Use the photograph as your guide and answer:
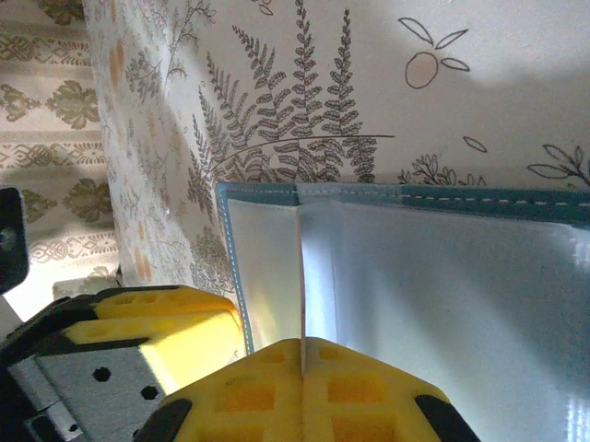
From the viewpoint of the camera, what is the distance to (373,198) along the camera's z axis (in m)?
0.098

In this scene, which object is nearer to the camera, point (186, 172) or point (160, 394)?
point (160, 394)

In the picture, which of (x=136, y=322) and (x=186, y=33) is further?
(x=186, y=33)

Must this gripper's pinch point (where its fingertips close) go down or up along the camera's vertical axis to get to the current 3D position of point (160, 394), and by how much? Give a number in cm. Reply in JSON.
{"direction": "down", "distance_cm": 2.7}

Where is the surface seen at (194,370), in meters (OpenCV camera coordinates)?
(-0.039, 0.057, 0.135)

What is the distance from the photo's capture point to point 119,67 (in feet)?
1.086

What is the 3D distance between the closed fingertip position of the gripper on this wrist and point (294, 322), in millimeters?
41

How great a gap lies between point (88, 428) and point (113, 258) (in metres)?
0.510

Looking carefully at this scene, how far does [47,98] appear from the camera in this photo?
1.646ft

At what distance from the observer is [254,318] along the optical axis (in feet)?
0.525

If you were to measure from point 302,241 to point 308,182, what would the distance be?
2.0 cm

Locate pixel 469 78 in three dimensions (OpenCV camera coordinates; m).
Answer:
(0.035, -0.029, 0.072)

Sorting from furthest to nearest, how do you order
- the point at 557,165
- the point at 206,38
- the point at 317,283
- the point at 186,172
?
the point at 186,172, the point at 206,38, the point at 317,283, the point at 557,165

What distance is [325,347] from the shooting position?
0.083 metres

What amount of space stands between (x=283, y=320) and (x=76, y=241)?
527mm

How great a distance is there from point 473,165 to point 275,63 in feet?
0.268

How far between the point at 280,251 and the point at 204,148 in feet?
0.286

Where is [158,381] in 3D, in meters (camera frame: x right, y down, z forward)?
(-0.050, 0.057, 0.127)

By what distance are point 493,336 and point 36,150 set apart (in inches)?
23.89

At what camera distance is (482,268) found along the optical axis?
0.076 metres

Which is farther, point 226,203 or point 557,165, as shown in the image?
point 226,203

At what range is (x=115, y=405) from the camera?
0.414 ft

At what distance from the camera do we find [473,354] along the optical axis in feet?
0.270

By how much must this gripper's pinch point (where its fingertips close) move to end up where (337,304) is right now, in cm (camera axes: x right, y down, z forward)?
(1.2, -0.8, 2.5)

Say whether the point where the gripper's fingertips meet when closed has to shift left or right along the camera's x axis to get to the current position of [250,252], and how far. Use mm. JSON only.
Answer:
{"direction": "left", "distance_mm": 22}

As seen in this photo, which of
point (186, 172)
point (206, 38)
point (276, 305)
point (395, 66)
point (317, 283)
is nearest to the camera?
point (395, 66)

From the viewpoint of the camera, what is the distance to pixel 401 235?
9.3 centimetres
